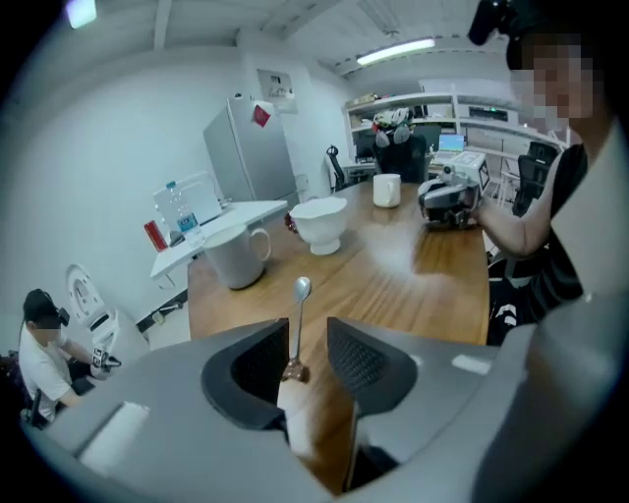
How far is point (222, 179) from where the picture was taken? Roughly is fine.
1147 mm
which is nearer, point (388, 230) or point (285, 306)
point (285, 306)
Estimate the distance from the camera to point (272, 144). Roughly is fine.
1055 mm
Is the distance from the camera to point (328, 139) greater than the distance to point (284, 169)? (yes/no)
yes
